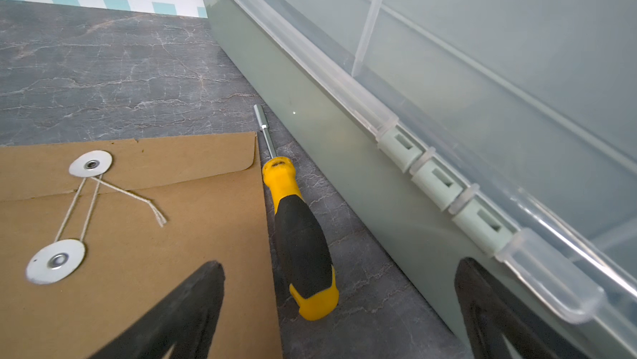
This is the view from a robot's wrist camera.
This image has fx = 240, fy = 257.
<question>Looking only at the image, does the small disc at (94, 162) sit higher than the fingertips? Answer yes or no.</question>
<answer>Yes.</answer>
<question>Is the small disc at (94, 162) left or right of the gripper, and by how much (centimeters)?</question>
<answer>Left 19.2 centimeters.</answer>
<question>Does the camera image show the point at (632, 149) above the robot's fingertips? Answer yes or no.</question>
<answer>Yes.</answer>
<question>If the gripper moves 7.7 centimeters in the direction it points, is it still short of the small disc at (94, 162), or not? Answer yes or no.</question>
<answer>Yes.</answer>
